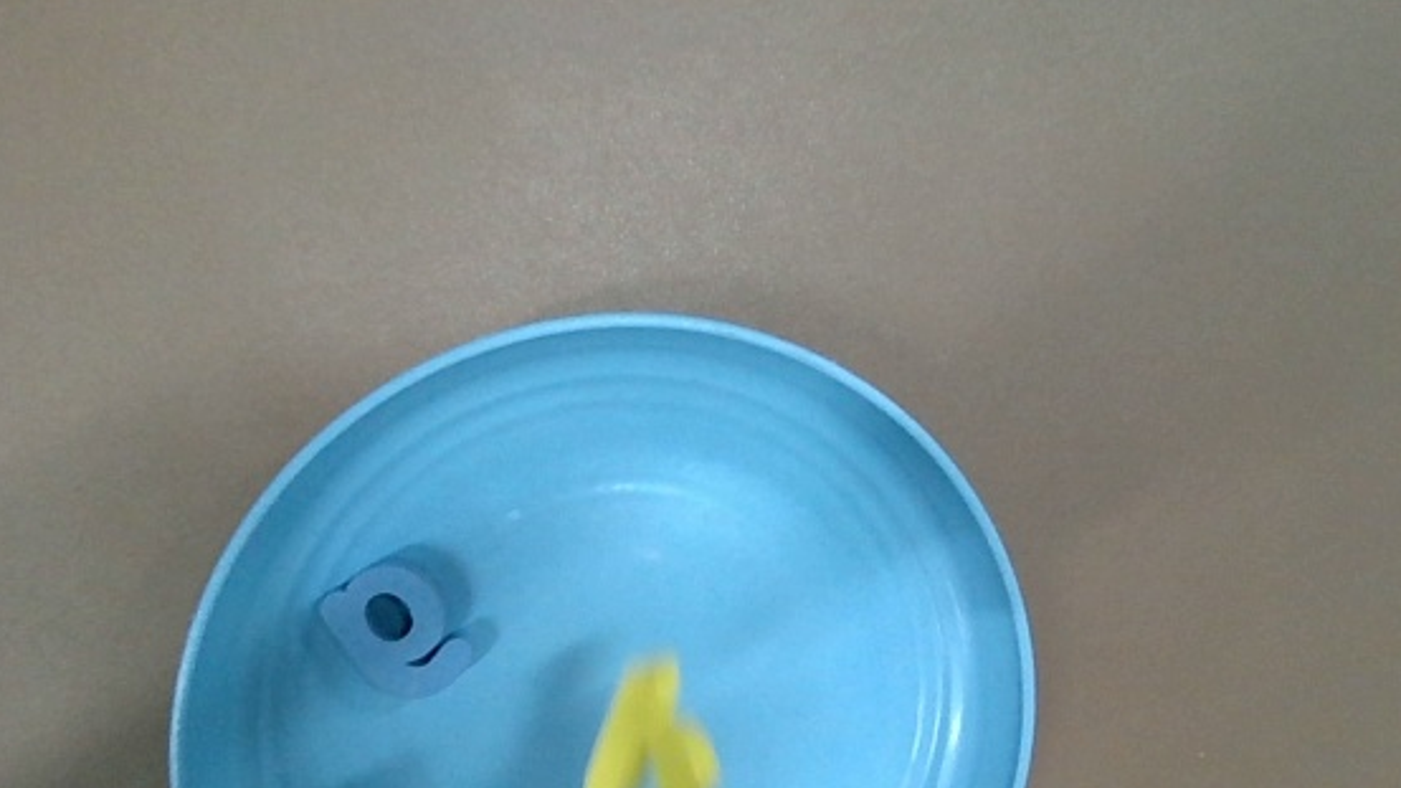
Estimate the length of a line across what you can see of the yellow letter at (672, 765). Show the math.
Actual span ≈ 3.3 cm
Edges: (598, 736), (718, 784)
Span in the image = sqrt((718 - 598)^2 + (784 - 736)^2) = 129 px
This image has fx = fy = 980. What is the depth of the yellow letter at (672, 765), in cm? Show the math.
Depth = focal length * actual span / span in the image = 980 * 3.3 / 129 = 25.1 cm
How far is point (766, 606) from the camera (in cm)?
24.4
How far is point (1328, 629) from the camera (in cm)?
28.8
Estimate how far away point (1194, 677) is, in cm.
28.0
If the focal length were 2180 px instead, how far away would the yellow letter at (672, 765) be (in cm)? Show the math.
Depth = focal length * actual span / span in the image = 2180 * 3.3 / 129 = 55.8 cm
